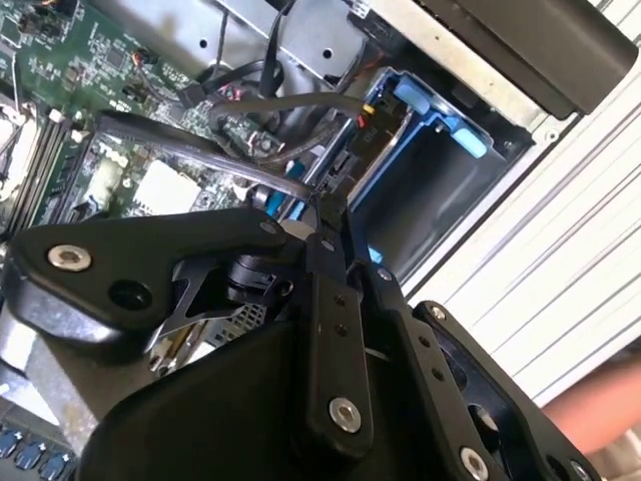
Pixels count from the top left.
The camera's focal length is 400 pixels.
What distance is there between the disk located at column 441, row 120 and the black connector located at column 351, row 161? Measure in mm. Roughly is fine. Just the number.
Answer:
53
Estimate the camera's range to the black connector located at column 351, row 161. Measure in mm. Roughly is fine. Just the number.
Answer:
189
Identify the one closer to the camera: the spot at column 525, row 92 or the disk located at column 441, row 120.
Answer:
spot at column 525, row 92
